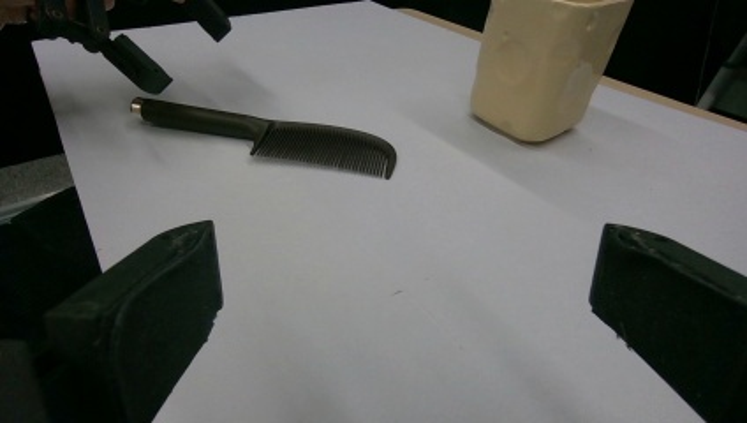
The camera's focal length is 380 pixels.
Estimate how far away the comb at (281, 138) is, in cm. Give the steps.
True span ≈ 21.7 cm
Edge pixels: (133, 112), (395, 158)
Apparent span = sqrt((395 - 133)^2 + (158 - 112)^2) = 266 px
Depth = focal length * true span / apparent span = 380 * 21.7 / 266 = 31.0 cm
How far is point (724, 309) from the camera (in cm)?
6.0
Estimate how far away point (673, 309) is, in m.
0.069
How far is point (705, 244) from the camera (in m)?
0.239
